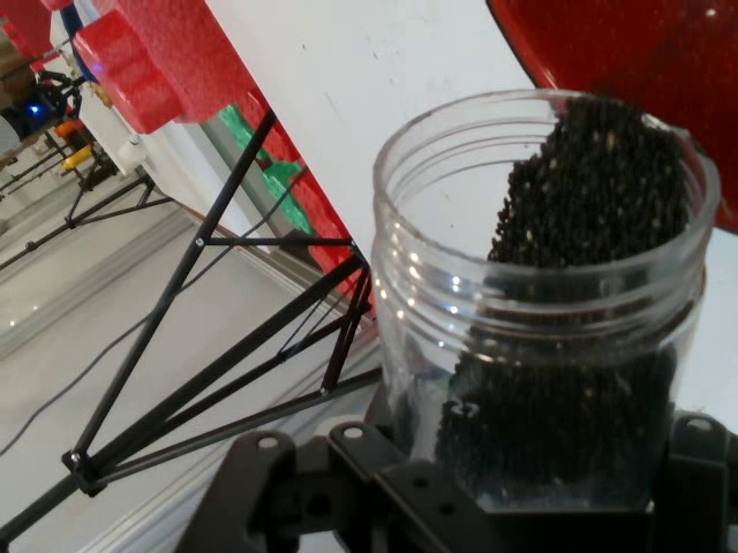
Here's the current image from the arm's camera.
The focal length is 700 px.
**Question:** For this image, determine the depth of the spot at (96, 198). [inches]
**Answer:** 124.1 inches

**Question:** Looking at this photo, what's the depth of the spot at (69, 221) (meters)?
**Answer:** 2.711 meters

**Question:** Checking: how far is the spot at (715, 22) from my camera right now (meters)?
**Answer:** 0.197 meters

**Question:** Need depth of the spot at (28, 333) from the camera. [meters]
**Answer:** 2.589 meters

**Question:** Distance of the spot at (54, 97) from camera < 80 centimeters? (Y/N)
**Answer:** N

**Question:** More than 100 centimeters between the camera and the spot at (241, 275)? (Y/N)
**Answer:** Y

